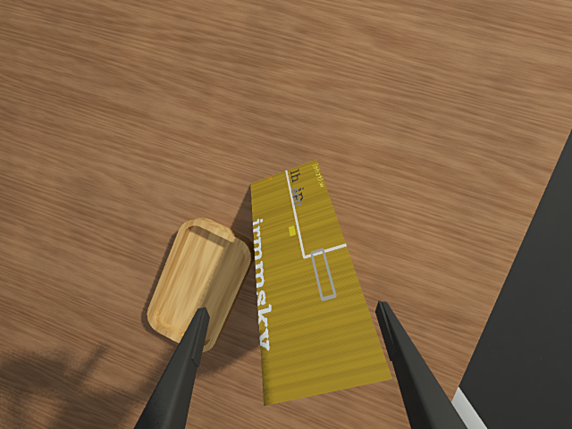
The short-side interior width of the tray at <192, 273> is 66 millimeters.
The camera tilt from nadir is 10°.
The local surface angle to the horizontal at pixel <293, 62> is 0°.
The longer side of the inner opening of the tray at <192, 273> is 115 millimeters.
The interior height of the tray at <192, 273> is 12 millimeters.
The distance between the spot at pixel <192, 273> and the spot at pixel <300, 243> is 137 millimeters.
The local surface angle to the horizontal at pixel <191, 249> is 0°.
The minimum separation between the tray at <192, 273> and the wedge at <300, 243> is 18 millimeters.
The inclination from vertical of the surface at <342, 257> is 45°.
